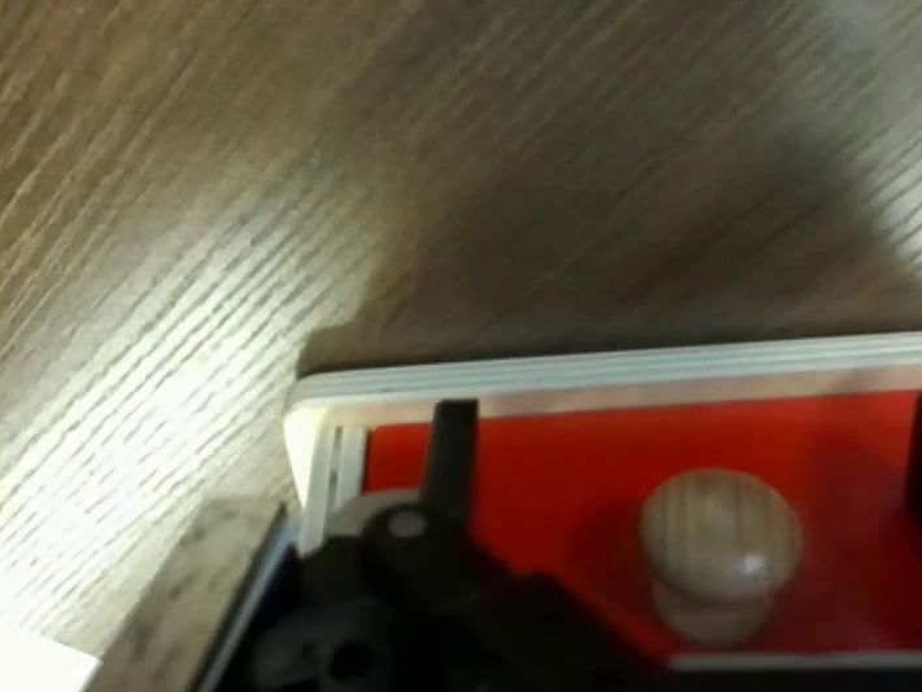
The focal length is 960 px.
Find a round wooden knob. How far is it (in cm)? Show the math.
Location: (720, 524)
Endpoints: (642, 536), (802, 536)
Apparent span = 802 - 642 = 160 px
Physical span ≈ 2.5 cm
Distance = focal length * physical span / apparent span = 960 * 2.5 / 160 = 15.0 cm
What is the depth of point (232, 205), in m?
0.169
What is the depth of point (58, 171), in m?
0.164
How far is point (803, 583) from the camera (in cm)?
15.7
